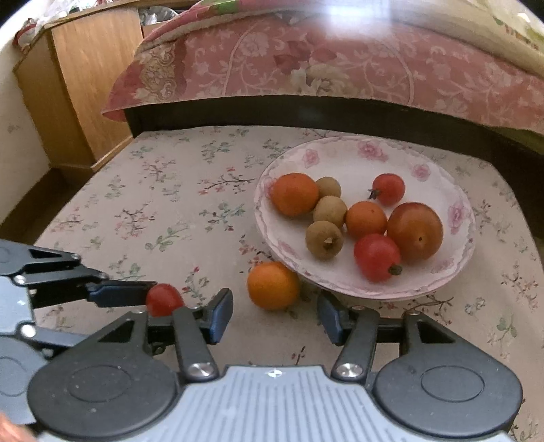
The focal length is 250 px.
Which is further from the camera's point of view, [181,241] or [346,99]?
[346,99]

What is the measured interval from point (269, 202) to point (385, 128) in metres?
0.201

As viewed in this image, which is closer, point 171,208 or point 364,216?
point 364,216

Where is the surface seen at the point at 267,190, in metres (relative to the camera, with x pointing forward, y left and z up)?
(0.206, 0.005, 0.038)

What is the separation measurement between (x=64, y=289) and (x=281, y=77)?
319mm

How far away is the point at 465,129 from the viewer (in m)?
0.235

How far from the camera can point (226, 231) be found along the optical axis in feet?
0.718

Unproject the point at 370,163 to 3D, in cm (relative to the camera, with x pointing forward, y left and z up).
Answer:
(24.1, -10.0, 7.5)

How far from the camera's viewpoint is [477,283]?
6.06 inches

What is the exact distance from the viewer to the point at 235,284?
0.184 meters

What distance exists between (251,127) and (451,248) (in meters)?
0.298

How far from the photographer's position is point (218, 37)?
274 mm

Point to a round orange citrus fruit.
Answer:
(272, 285)

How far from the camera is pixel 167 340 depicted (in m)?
0.083

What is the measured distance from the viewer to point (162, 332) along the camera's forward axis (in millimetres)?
82

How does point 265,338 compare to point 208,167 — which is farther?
point 208,167

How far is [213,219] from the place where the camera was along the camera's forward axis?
0.754 ft

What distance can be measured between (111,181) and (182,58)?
0.707ft

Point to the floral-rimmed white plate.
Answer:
(452,272)
